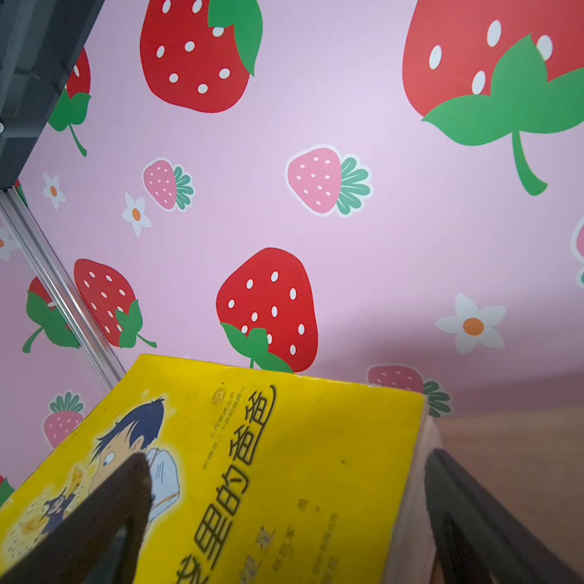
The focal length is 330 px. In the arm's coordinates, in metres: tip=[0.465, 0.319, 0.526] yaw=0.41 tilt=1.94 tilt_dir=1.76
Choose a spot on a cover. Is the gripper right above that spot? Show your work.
Cover: at (282, 481)
Where the gripper would land: (320, 538)
Error right in the picture ≈ -0.007 m
Error up in the picture ≈ 0.019 m
Picture right, in the arm's axes = (cos(yaw), sin(yaw)) = (cos(0.41), sin(0.41)) = (0.917, 0.399)
Picture up, in the arm's axes = (-sin(yaw), cos(yaw)) = (-0.399, 0.917)
Move = error right × picture right + error up × picture up = -0.007 × (0.917, 0.399) + 0.019 × (-0.399, 0.917) = (-0.014, 0.015) m
Goal = tip + move = (0.465, 0.319) + (-0.014, 0.015) = (0.451, 0.334) m
Distance to move = √((-0.014)² + 0.015²) = 0.021 m
Lined up (within 0.02 m)? 0.021 ≥ 0.02, so no
